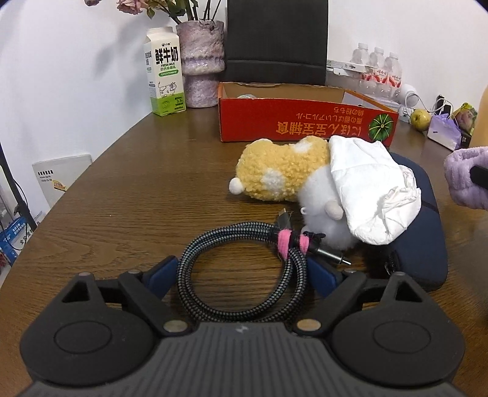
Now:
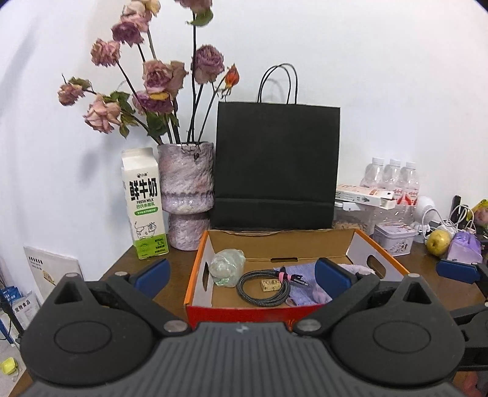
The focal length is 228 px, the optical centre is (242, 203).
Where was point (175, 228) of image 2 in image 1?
[192, 89]
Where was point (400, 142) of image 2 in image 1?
[383, 36]
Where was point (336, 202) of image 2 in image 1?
[327, 68]
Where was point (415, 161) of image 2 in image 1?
[398, 52]
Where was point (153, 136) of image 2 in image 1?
[173, 18]
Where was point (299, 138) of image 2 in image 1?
[295, 16]
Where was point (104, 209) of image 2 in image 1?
[119, 95]
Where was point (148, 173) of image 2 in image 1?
[171, 43]
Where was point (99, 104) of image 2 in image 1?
out of view
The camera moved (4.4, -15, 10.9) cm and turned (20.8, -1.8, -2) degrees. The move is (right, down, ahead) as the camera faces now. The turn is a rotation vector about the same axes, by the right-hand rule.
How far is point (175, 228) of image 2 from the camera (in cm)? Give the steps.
Same point in image 1: (192, 89)
Lens distortion: too large to triangulate
Depth by eye ≈ 49.9 cm
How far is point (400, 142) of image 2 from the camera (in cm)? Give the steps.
Same point in image 1: (383, 36)
Lens distortion: too large to triangulate
Depth by eye ≈ 52.0 cm
